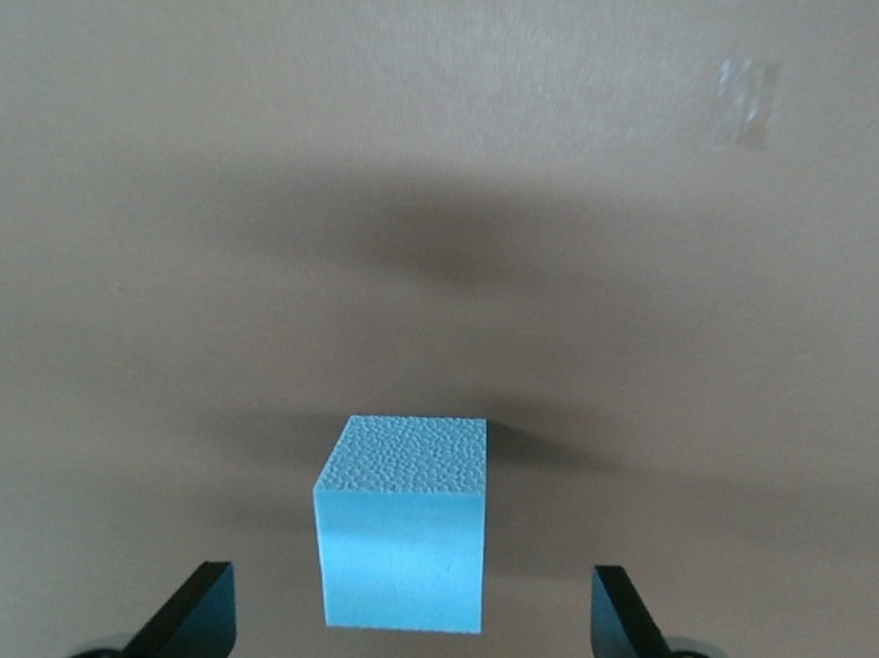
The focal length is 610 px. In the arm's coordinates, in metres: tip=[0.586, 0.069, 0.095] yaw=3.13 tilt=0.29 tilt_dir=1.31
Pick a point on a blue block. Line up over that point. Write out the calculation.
Blue block: at (405, 519)
Spot straight below the gripper: (446, 404)
Gap right in the picture ≈ -0.010 m
Gap up in the picture ≈ -0.014 m
Picture right, in the arm's axes = (cos(yaw), sin(yaw)) = (cos(3.13), sin(3.13)) = (-1.000, 0.012)
Picture up, in the arm's axes = (-sin(yaw), cos(yaw)) = (-0.012, -1.000)
Move = gap right × picture right + gap up × picture up = -0.010 × (-1.000, 0.012) + (-0.014) × (-0.012, -1.000) = (0.010, 0.014) m
Goal = tip + move = (0.586, 0.069) + (0.010, 0.014) = (0.596, 0.083) m
Length of the move = √(0.010² + 0.014²) = 0.017 m
Lined up before the move (within 0.02 m)? 0.017 < 0.02, so yes
